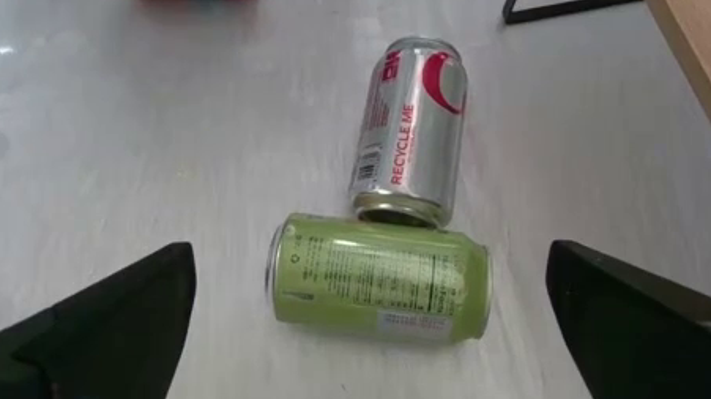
**Question:** Treating the picture as a map oriented with north at the top, which is further south: the green can near (377,279) or the silver-and-red can near (401,193)?
**Answer:** the green can

**Question:** If a horizontal line swept down the image from its top edge, which would it touch first, the green can near (377,279) or the silver-and-red can near (401,193)?
**Answer:** the silver-and-red can

